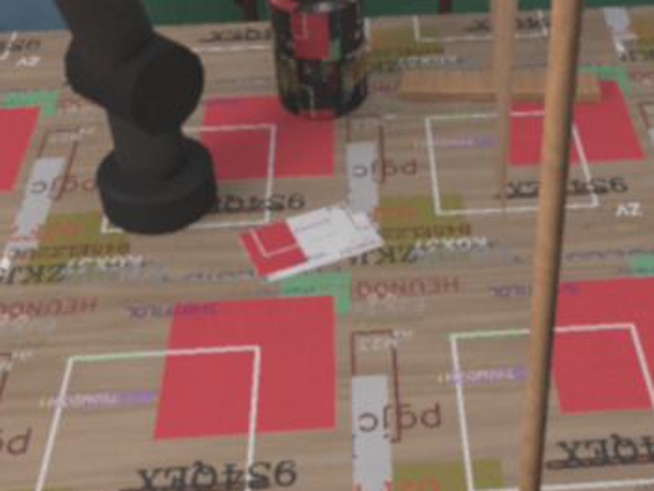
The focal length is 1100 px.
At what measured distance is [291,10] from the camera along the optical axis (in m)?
0.787

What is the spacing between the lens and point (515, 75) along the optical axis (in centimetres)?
86.4

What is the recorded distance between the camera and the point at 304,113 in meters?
0.846

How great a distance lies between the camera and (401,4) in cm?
242.9

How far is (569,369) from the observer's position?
64.9cm

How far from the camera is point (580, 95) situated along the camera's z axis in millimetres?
844

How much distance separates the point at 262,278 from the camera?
72.6 centimetres

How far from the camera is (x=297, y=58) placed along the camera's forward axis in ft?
2.668
